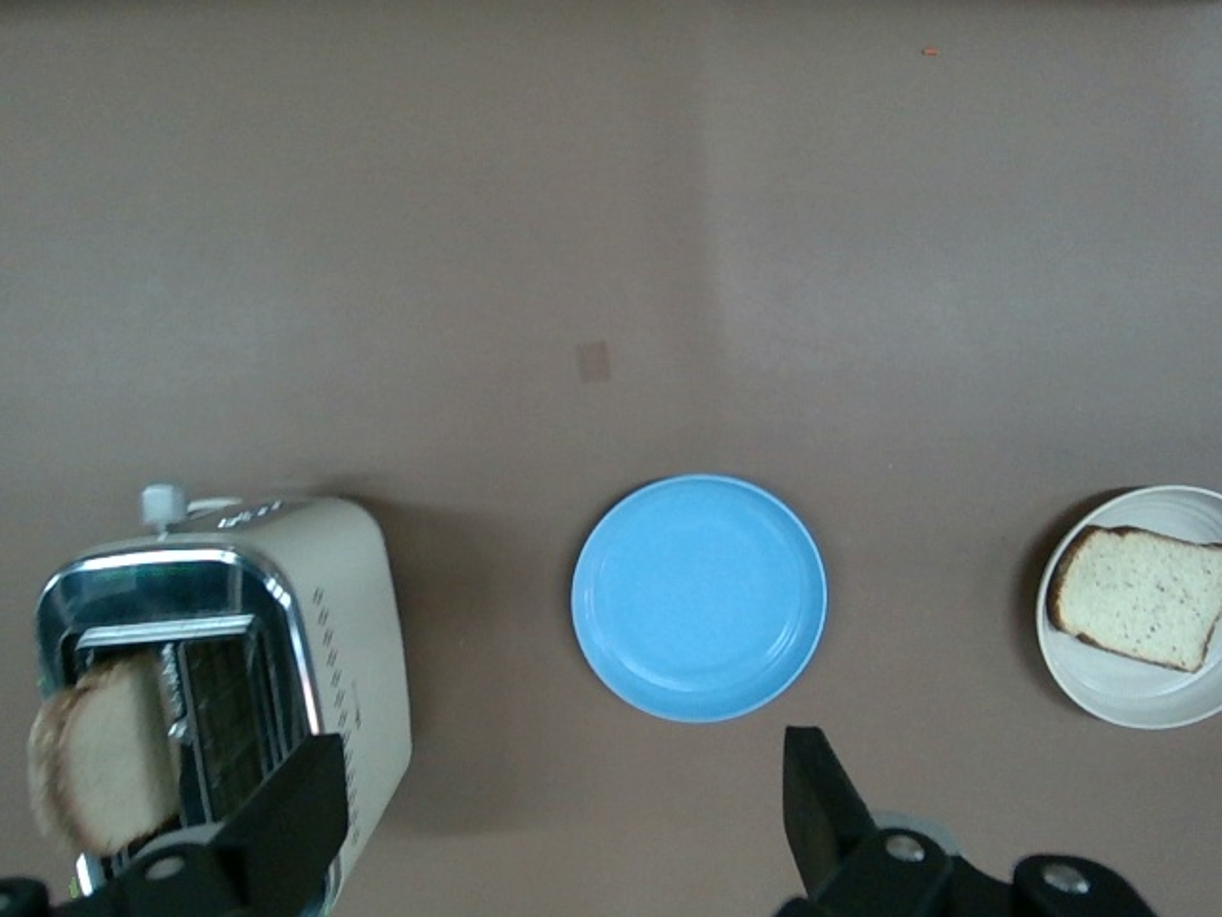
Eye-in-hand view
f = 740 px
To centre the toaster at (260,600) by trimming the frame, which side should I trim, left or right?
[A] right [B] left
=> A
If you had to point to where the bread at (1135,593) isn't, would you point left or right of centre?
[A] left [B] right
=> A
After spinning the image half a turn, is the toaster at (260,600) on the right-hand side?
[A] no [B] yes
=> B
